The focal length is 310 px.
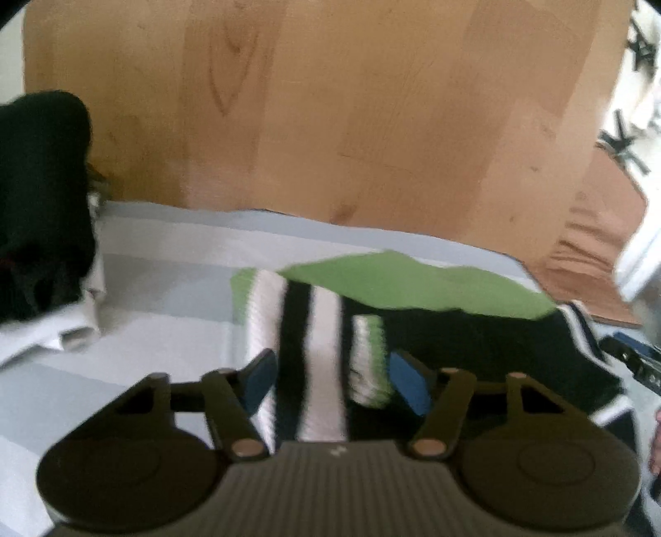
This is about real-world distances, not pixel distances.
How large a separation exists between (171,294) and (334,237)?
0.568 ft

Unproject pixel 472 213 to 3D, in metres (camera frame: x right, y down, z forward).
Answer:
(0.175, -0.086, 0.368)

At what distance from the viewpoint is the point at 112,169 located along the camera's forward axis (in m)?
0.265

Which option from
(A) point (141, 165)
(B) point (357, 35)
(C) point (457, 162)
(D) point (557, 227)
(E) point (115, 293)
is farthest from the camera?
(D) point (557, 227)

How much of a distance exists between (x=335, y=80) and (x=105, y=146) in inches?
10.13

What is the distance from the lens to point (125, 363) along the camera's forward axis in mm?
155

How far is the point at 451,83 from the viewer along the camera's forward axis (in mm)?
255

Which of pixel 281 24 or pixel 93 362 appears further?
pixel 281 24

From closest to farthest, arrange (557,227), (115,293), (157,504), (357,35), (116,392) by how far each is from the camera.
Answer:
(157,504) < (116,392) < (115,293) < (357,35) < (557,227)

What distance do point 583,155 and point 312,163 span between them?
38.1cm

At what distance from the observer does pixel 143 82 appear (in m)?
0.213

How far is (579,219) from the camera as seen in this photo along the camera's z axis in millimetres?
381

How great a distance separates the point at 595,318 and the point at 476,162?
30.3cm

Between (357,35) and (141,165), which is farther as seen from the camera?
(141,165)

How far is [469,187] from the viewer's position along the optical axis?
1.123ft

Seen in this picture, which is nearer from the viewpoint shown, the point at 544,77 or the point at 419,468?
the point at 419,468

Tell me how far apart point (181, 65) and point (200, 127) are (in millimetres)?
71

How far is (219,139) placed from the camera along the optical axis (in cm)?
27.4

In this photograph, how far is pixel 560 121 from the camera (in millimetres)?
278

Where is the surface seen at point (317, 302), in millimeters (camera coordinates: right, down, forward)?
(-14, 15, 223)

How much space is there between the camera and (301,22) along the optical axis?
0.204 metres

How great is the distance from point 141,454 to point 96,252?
18.4 centimetres

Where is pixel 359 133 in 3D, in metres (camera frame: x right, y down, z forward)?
(0.023, -0.149, 0.290)
